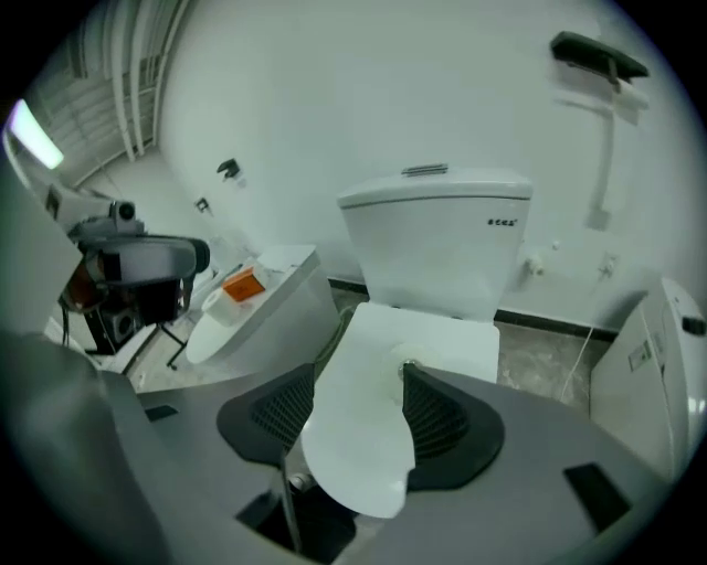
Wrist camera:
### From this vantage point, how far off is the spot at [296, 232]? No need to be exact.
I'd estimate 106 centimeters.

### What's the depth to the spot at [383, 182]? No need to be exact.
30 centimeters from the camera.

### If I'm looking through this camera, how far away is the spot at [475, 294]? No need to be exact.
32 centimeters, roughly.

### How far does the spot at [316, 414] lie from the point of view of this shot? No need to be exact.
The spot at [316, 414] sits about 30 centimeters away.

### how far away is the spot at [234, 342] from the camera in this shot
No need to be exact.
Looks like 47 centimeters.

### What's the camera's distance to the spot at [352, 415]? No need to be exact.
Roughly 28 centimeters.

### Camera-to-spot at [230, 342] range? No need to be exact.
Estimated at 46 centimeters.

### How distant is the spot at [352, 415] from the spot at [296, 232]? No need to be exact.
Around 105 centimeters.

